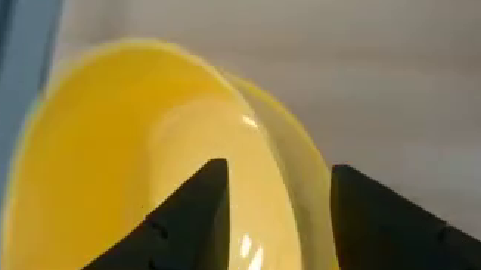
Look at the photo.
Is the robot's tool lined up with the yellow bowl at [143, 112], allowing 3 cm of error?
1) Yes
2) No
2)

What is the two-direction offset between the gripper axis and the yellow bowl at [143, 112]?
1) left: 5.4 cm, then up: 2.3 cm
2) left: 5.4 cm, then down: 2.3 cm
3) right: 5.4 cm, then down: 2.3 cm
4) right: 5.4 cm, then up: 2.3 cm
2)

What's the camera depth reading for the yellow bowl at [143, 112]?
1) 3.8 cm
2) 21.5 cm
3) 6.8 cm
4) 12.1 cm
2)

